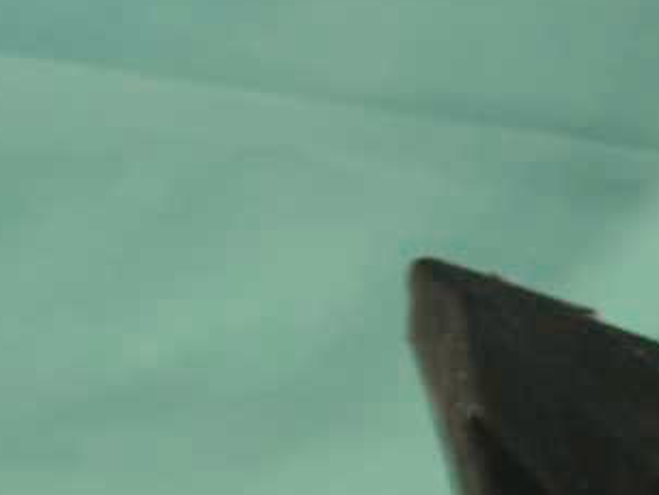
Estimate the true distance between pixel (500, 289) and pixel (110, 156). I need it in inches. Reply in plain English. Roughly 9.5 inches in a straight line.
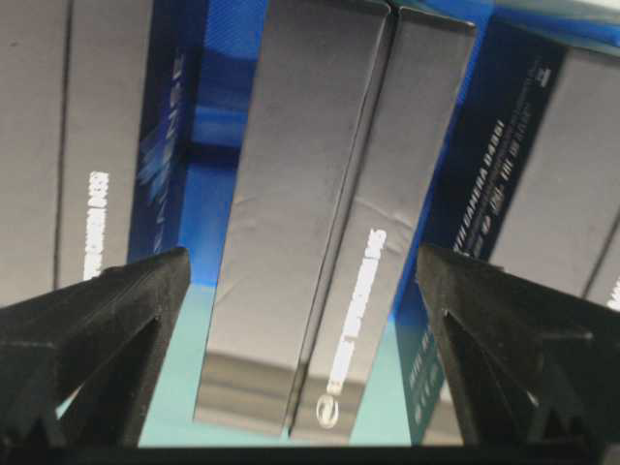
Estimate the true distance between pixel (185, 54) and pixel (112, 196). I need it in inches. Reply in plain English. Roughly 2.5 inches in a straight line.
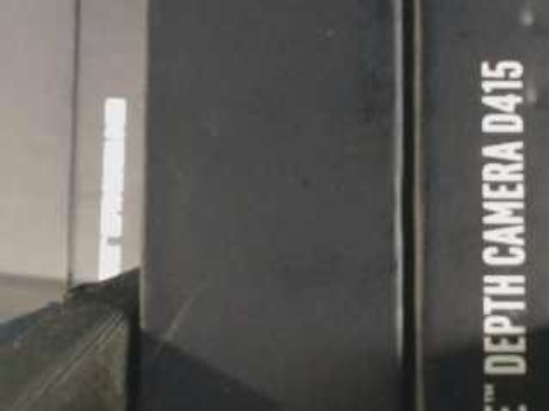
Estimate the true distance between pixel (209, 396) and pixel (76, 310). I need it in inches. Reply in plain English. Roughly 0.8 inches in a straight line.
